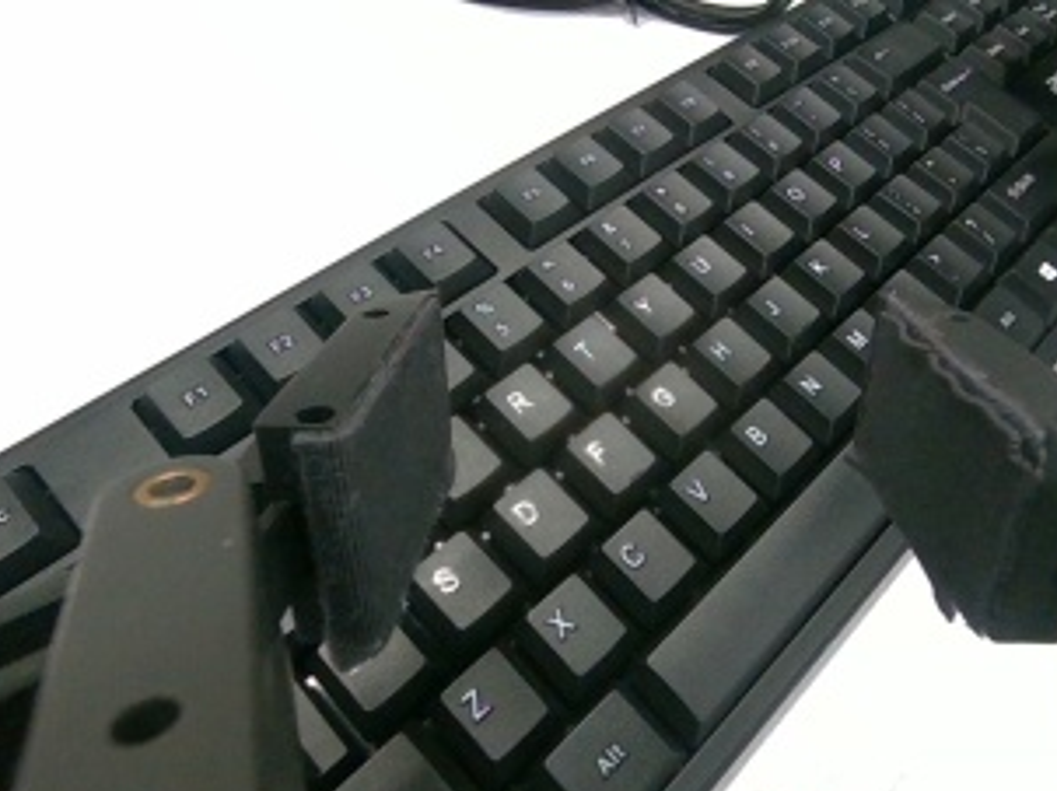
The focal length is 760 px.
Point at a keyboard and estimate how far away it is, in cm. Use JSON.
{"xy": [897, 138], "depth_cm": 20.9}
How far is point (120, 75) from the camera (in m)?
0.206
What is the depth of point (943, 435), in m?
0.091
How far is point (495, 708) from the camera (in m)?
0.123
